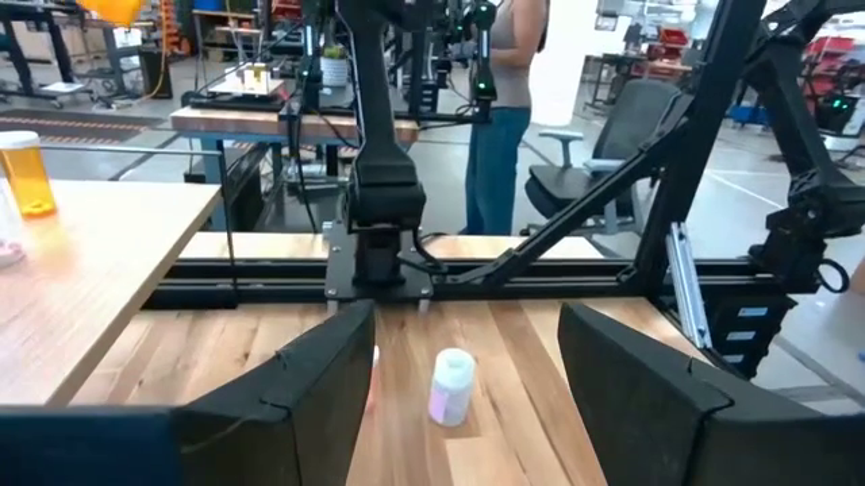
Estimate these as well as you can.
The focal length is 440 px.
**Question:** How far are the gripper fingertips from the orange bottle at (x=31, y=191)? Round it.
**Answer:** Approx. 39 cm

